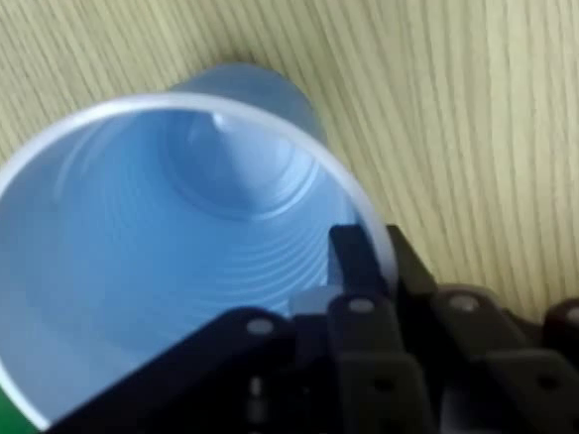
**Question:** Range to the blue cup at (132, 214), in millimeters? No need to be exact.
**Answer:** 224mm

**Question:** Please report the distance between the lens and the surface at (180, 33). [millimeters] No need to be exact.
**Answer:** 262mm

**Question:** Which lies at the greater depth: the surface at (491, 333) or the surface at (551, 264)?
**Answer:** The surface at (551, 264)

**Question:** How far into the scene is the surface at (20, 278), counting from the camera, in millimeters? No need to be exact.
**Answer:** 168mm

